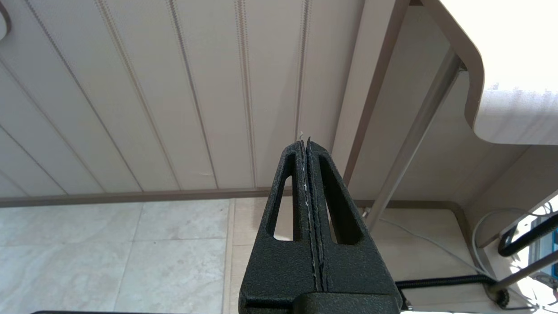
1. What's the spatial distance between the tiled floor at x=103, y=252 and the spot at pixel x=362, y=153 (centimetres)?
~83.9 centimeters
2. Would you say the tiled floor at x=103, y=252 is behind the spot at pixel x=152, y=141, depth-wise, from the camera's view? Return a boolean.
true
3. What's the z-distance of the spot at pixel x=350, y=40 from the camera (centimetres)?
~57.2 centimeters
